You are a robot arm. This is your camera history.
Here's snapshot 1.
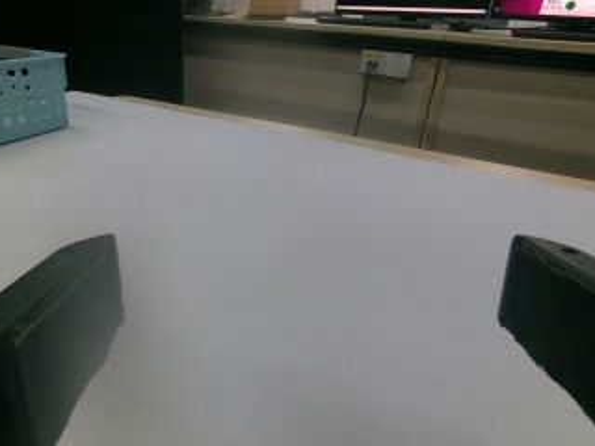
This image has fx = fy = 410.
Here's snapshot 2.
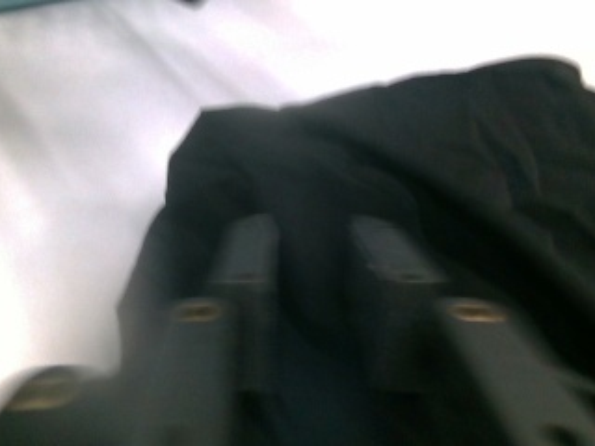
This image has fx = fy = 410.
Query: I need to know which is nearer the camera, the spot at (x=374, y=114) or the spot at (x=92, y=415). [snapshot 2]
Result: spot at (x=92, y=415)
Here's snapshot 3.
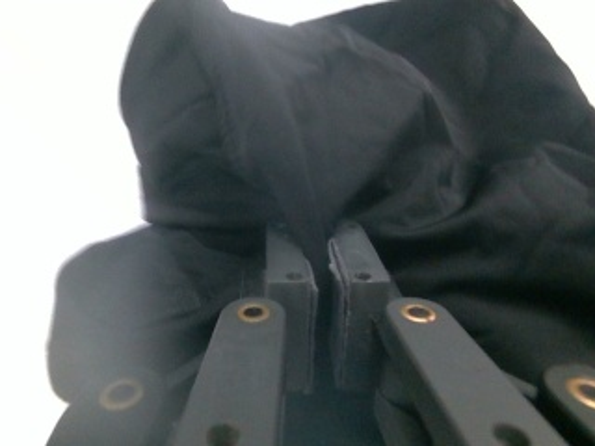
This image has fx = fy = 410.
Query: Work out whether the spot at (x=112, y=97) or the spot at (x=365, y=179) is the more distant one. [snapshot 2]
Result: spot at (x=112, y=97)
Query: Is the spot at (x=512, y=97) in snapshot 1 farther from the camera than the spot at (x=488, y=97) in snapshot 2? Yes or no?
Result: yes
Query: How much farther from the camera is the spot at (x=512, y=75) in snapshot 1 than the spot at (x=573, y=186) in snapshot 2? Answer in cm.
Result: 118.7
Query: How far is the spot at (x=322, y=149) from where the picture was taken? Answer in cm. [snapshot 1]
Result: 45.2
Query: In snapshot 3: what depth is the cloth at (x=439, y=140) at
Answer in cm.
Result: 15.5
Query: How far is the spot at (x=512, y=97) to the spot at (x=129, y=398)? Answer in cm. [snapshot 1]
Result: 149.4
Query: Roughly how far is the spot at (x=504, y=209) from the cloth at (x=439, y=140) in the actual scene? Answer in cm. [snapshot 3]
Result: 3.6
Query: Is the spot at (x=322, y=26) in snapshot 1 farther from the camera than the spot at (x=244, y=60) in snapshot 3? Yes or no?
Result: yes
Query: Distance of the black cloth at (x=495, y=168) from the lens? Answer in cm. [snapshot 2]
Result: 13.6
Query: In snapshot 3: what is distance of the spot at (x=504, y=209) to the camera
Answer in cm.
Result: 13.4
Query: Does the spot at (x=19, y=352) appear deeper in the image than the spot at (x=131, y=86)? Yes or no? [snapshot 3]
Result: no
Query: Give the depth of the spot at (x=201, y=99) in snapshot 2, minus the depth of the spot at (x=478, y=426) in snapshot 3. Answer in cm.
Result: 15.3
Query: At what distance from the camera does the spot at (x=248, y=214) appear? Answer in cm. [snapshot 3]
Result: 11.2
